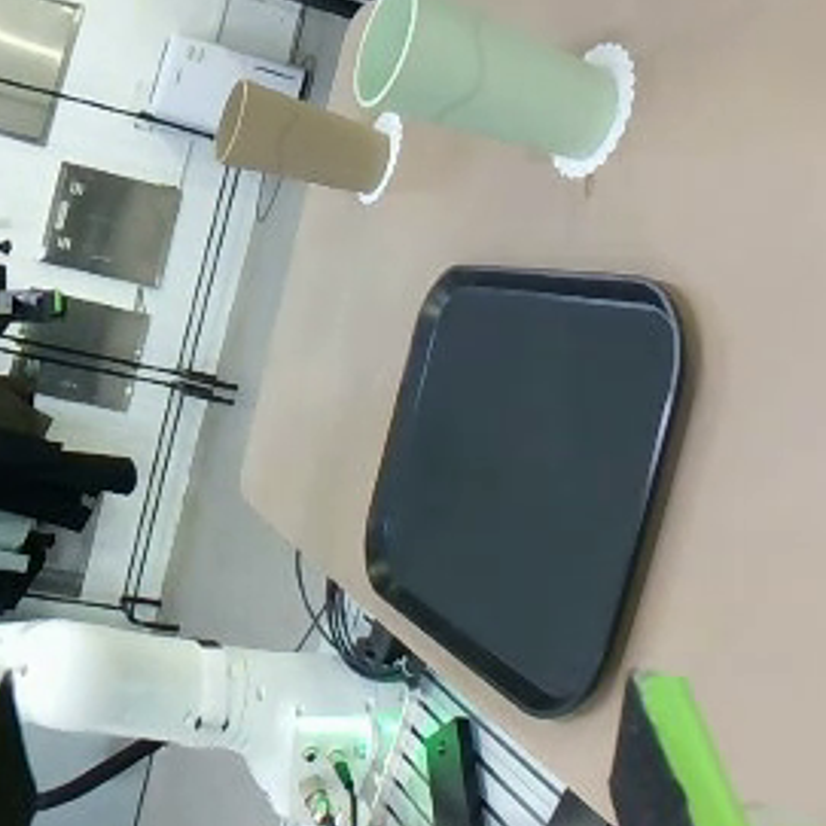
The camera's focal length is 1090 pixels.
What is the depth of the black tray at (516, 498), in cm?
71.3
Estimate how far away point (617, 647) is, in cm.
57.6
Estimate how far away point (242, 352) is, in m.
4.526
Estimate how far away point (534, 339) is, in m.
0.723
